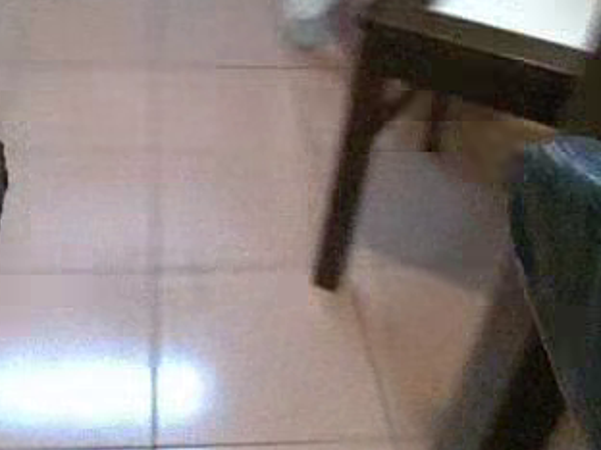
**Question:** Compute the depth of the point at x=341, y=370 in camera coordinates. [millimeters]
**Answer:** Approx. 1025 millimetres

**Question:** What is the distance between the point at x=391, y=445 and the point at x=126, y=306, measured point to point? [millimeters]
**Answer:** Approx. 384 millimetres

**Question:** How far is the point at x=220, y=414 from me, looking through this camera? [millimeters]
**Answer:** Approx. 965 millimetres

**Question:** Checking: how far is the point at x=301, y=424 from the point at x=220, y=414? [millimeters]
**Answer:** Approx. 97 millimetres

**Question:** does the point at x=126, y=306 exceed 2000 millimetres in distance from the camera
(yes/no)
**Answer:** No

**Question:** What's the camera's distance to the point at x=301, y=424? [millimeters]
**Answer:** Approx. 966 millimetres

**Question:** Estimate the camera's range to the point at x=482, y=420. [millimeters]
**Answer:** Approx. 707 millimetres

